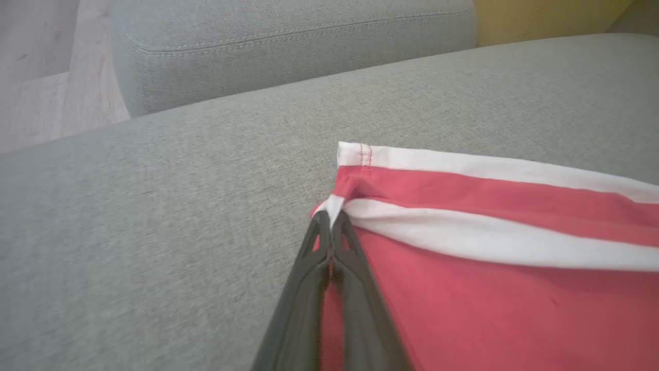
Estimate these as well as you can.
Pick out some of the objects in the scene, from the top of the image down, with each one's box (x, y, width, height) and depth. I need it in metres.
1. yellow cushion: [474, 0, 159, 46], 0.428 m
2. gray sofa: [0, 34, 659, 336], 0.115 m

